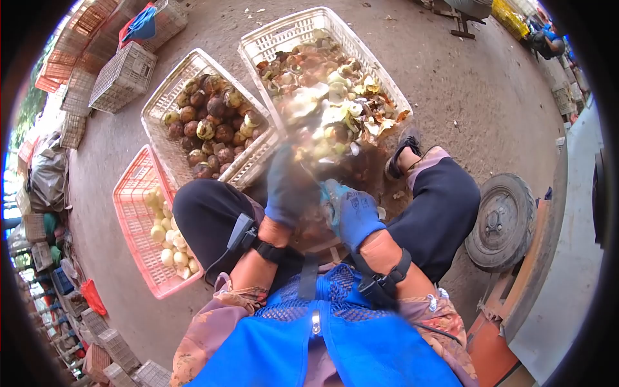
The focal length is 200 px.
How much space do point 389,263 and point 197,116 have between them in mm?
785

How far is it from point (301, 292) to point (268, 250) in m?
0.094

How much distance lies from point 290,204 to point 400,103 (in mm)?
398

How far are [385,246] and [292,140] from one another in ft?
1.084

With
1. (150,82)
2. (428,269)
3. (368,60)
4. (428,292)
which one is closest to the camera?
(428,292)

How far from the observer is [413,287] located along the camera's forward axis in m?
0.267

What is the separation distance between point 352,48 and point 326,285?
2.155ft

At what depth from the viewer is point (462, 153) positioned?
64.9cm

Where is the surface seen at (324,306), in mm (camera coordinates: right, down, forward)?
(22, 132, 213)

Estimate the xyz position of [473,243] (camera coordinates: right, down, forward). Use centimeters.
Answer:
(66.9, 18.2, 56.8)

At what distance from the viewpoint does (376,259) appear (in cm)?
29.0

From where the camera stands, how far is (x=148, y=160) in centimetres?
58.3

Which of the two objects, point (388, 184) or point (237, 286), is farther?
point (388, 184)

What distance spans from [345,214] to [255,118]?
472 millimetres

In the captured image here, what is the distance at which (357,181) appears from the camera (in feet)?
2.370

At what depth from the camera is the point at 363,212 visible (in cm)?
30.8

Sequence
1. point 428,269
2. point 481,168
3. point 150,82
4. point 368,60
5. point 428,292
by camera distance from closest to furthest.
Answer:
point 428,292
point 428,269
point 368,60
point 481,168
point 150,82

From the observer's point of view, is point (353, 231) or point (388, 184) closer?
point (353, 231)

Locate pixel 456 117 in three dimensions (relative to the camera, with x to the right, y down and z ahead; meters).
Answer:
(0.670, -0.358, 0.641)

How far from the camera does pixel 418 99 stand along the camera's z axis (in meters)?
0.668

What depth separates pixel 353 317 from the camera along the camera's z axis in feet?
0.701

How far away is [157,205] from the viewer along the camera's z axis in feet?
2.456

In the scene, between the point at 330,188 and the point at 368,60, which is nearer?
the point at 330,188
